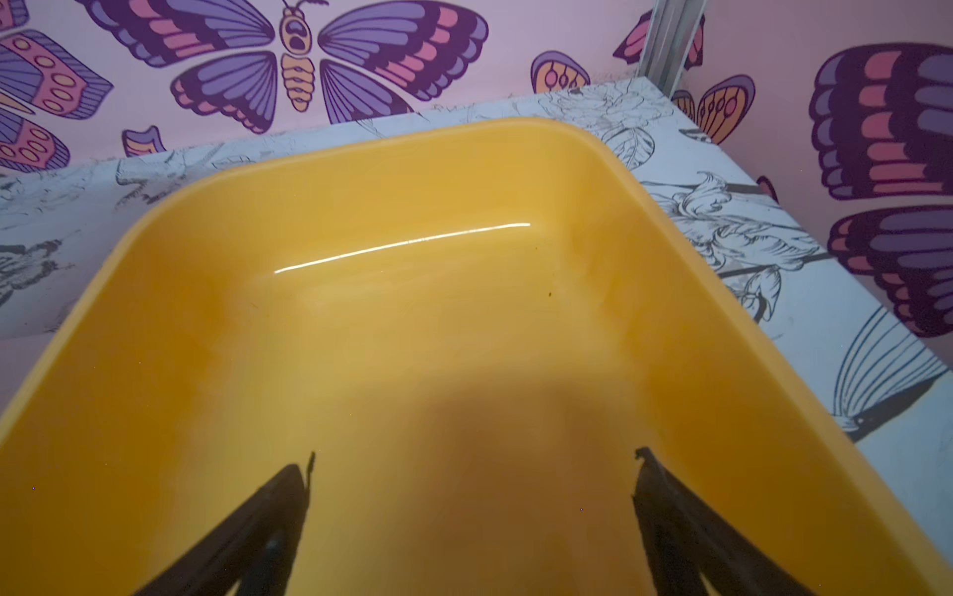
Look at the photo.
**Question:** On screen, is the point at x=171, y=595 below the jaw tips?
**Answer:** Yes.

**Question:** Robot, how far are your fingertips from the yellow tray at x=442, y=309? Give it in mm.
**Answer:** 120 mm.

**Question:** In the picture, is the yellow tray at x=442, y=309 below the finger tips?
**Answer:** No.

